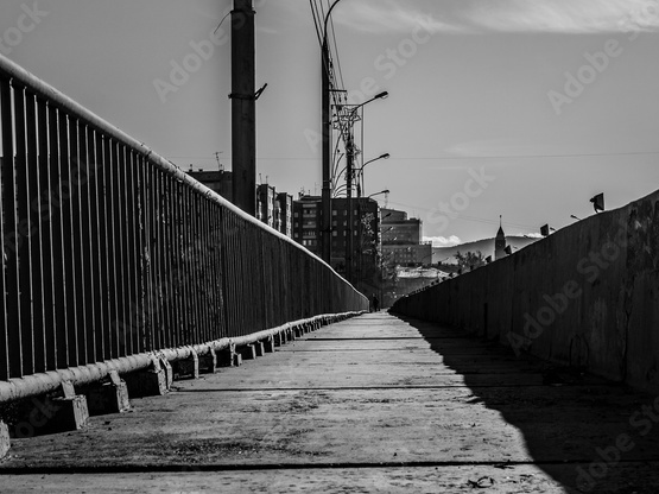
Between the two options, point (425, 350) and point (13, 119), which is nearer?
point (13, 119)

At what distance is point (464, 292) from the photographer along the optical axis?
22018 mm

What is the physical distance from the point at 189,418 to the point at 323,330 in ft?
59.8

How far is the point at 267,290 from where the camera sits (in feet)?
46.6

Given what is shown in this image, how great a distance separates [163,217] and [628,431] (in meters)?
3.94

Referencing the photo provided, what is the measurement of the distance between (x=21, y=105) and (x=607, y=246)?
447 cm

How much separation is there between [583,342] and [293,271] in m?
10.4

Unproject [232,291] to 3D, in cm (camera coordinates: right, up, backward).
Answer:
(-98, -45, -1085)

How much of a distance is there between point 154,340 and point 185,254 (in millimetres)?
1307

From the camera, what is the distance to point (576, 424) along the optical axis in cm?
507

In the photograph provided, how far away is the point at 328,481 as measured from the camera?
3.55 m

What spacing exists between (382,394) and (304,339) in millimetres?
12058

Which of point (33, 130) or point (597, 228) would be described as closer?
point (33, 130)

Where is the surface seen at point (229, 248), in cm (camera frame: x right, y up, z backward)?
(-100, -2, -1089)

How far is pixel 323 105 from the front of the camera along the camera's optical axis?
39267 mm

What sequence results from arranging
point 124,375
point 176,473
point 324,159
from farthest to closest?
1. point 324,159
2. point 124,375
3. point 176,473

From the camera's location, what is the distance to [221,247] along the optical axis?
10.3 m

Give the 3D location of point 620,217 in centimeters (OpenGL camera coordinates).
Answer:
(195, 19, -738)

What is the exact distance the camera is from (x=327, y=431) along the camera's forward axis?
484 cm

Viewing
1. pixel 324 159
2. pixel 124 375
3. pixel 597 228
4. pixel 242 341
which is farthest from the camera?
pixel 324 159

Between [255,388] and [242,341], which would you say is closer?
[255,388]

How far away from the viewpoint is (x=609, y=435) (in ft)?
15.3

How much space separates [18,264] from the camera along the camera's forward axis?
467 centimetres
